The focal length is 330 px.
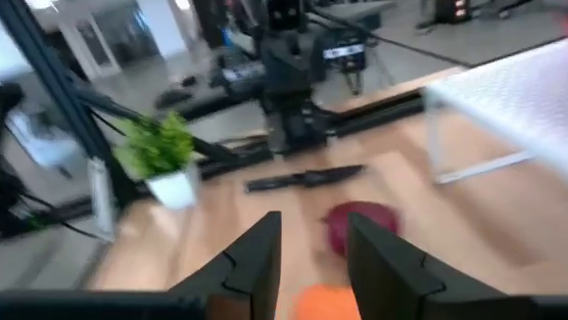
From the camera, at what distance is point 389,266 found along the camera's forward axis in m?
0.07

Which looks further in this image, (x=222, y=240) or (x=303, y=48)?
(x=222, y=240)

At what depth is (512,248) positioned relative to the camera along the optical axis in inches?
12.74

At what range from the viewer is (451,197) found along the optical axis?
0.41 meters

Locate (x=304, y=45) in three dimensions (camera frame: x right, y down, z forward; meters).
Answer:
(0.024, -0.129, 0.378)

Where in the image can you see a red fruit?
(376, 214)

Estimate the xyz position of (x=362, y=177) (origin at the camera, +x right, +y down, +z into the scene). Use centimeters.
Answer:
(11.8, 2.7, 50.5)

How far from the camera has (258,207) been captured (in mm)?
514

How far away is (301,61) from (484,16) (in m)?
4.66

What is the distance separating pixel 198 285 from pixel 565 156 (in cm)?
25.3

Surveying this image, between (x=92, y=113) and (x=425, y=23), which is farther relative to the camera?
(x=425, y=23)

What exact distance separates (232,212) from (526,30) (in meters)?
3.90

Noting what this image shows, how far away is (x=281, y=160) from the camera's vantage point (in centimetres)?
62.7

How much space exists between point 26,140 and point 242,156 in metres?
4.13

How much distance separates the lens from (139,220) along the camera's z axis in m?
0.58

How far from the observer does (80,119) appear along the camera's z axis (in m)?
0.57

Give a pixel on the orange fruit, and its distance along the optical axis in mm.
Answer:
(328, 315), 260 mm

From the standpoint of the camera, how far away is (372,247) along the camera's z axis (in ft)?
0.26

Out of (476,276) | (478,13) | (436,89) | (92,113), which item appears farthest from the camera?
(478,13)
